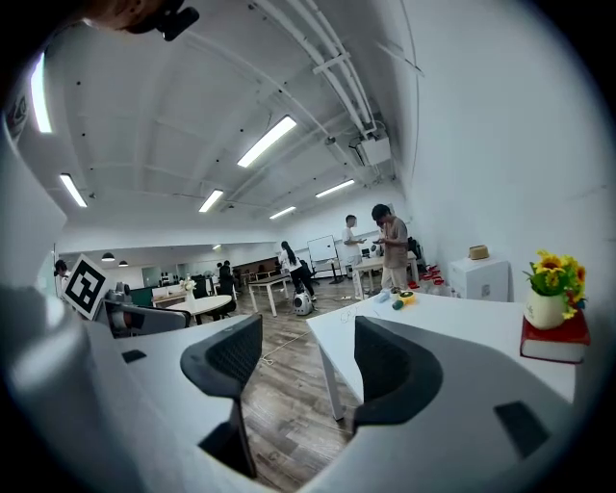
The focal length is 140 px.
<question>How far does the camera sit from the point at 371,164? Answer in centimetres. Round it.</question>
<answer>Relative to the camera, the point at 371,164 sits at a depth of 314 centimetres.</answer>
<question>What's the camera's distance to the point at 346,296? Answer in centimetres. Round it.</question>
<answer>The point at 346,296 has a depth from the camera of 336 centimetres.</answer>
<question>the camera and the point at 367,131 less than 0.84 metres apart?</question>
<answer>no</answer>
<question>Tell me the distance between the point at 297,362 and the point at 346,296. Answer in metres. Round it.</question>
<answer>Measured point to point, the point at 297,362 and the point at 346,296 are 2.26 metres apart.</answer>
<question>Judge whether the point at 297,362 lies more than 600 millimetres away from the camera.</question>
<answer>yes</answer>
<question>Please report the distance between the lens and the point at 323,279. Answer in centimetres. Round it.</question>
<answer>The point at 323,279 has a depth from the camera of 596 centimetres.</answer>
